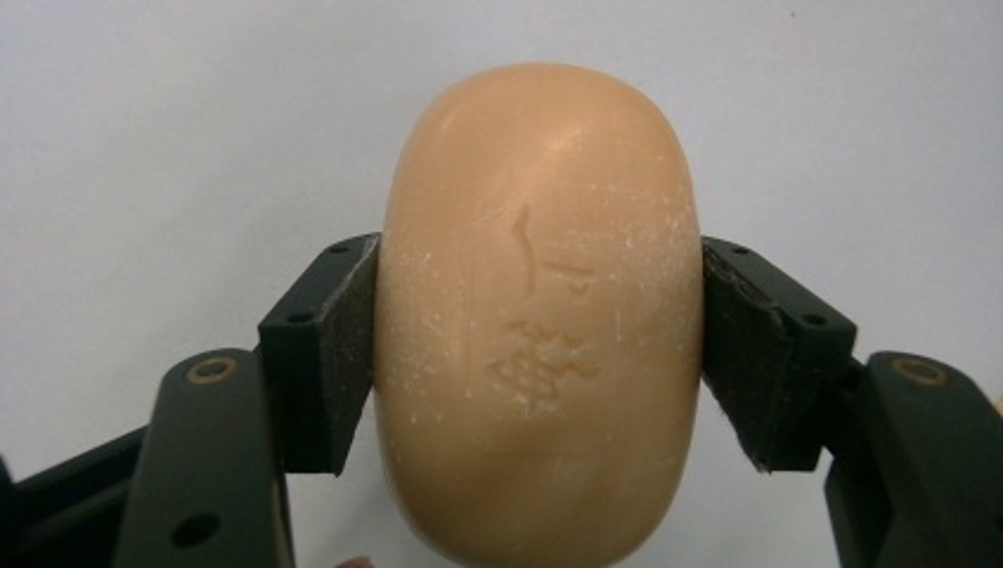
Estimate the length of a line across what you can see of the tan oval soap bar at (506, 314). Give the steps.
Physical size ≈ 5.7 cm
Edges: (376, 310), (700, 320)
Size in pixels = √((700 - 376)² + (320 - 310)²) = 324 px
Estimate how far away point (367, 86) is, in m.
0.166
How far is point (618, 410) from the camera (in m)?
0.081
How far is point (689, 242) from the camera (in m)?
0.091
